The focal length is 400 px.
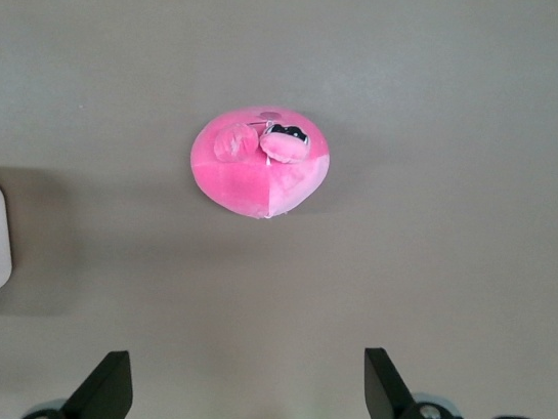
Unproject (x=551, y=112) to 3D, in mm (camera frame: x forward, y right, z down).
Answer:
(595, 409, -146)

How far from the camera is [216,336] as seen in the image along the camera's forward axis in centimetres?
67.9

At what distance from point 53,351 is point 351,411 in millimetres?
542

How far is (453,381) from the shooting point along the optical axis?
2.263 ft

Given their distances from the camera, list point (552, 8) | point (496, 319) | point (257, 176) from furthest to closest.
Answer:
point (496, 319) → point (552, 8) → point (257, 176)

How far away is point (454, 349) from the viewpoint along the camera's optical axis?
677 mm

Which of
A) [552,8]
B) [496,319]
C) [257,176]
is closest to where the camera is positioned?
[257,176]

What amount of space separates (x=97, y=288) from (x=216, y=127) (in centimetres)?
37.0

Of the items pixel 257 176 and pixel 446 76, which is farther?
pixel 446 76

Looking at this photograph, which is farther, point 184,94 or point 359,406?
point 359,406

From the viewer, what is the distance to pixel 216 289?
66.1 cm

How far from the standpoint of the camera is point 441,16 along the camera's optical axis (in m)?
0.571

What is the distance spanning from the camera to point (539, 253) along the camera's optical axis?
0.640m

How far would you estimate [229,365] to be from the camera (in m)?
0.690

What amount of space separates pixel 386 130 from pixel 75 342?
636 mm

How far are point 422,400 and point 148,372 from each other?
1.592ft

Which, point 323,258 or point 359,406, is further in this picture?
point 359,406

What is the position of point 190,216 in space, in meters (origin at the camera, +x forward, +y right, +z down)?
(0.637, -0.142, 0.012)

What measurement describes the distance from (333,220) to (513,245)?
0.295 metres

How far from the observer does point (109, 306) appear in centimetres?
67.1

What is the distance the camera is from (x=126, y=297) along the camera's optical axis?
667mm

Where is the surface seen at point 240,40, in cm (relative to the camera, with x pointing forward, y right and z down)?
(58.2, -5.8, -24.8)
